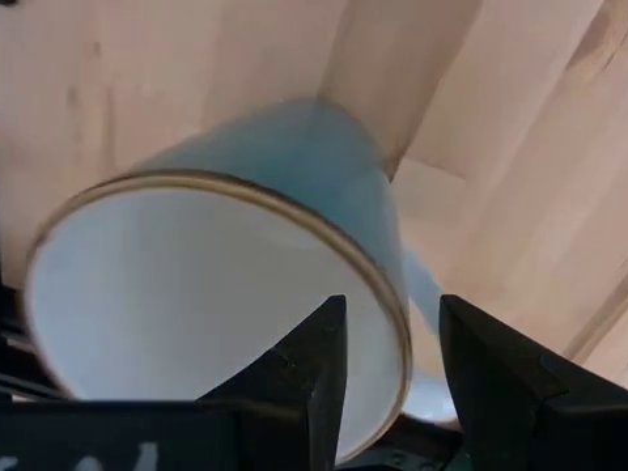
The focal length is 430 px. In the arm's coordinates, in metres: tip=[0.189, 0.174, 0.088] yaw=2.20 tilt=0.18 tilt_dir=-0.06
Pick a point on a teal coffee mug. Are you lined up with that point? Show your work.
Teal coffee mug: pixel (168, 233)
Spot straight below the gripper: (398, 310)
Gap right in the picture ≈ -0.047 m
Gap up in the picture ≈ 0.029 m
Picture right, in the arm's axes = (cos(yaw), sin(yaw)) = (cos(2.20), sin(2.20)) = (-0.589, 0.808)
Picture up, in the arm's axes = (-sin(yaw), cos(yaw)) = (-0.808, -0.589)
Move = gap right · picture right + gap up · picture up = -0.047 · (-0.589, 0.808) + 0.029 · (-0.808, -0.589) = (0.004, -0.055) m
Goal = tip + move = (0.189, 0.174) + (0.004, -0.055) = (0.193, 0.119) m
Length of the move = √(0.004² + (-0.055)²) = 0.055 m
Lined up (within 0.02 m)? 0.055 ≥ 0.02, so no
